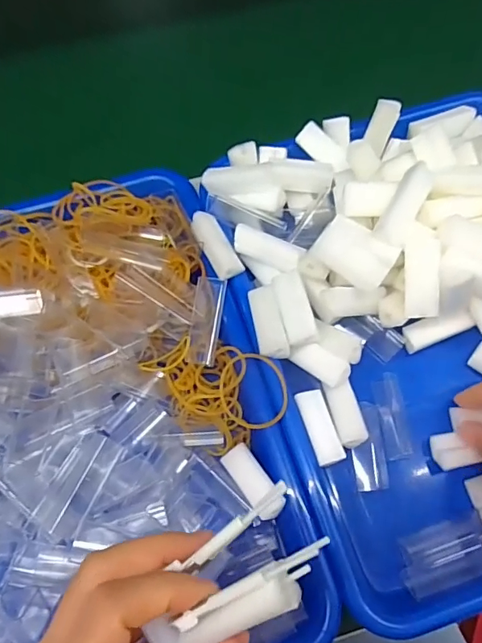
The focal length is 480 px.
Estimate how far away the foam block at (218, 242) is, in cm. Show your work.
Edges: (195, 212), (234, 277)
Actual span: about 4.9 cm
Apparent span = sqrt((234 - 195)^2 + (277 - 212)^2) = 76 px
Distance from the camera = focal length * actual span / apparent span = 480 * 4.9 / 76 = 30.9 cm
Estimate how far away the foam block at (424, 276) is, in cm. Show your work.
Edges: (419, 222), (419, 319)
Actual span: about 5.8 cm
Apparent span = 319 - 222 = 97 px
Distance from the camera = focal length * actual span / apparent span = 480 * 5.8 / 97 = 28.7 cm
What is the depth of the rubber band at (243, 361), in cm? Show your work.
Edges: (231, 346), (259, 430)
Actual span: about 5.4 cm
Apparent span = sqrt((259 - 231)^2 + (430 - 346)^2) = 89 px
Distance from the camera = focal length * actual span / apparent span = 480 * 5.4 / 89 = 29.1 cm
